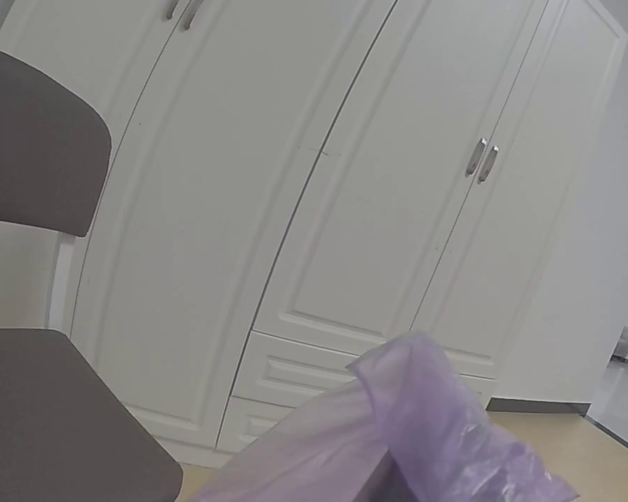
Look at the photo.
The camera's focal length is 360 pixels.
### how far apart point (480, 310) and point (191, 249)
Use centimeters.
78.7 cm

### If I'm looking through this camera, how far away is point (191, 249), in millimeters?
819 mm

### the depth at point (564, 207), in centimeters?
94.9 cm

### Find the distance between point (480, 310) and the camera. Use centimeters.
98.5 cm

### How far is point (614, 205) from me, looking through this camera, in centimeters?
165.2 cm

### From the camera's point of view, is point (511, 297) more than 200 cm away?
no

